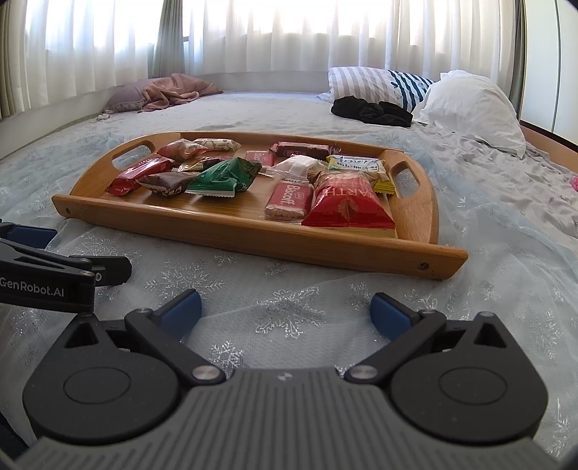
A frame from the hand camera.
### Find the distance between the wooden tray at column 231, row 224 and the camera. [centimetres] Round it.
It's 17 centimetres away.

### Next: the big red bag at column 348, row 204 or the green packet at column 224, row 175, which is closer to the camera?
The nearer one is the big red bag.

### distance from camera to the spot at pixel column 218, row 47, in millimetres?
Somewhere near 1448 millimetres.

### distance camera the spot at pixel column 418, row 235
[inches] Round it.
7 inches.

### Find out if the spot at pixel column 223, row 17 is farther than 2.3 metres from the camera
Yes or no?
no

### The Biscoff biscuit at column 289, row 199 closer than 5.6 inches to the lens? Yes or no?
no

